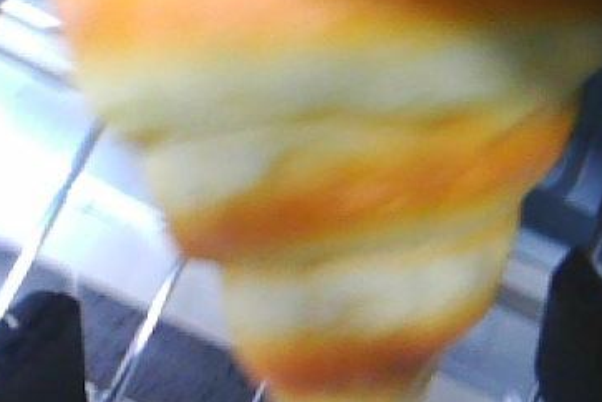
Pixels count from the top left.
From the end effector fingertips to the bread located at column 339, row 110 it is 4 centimeters.
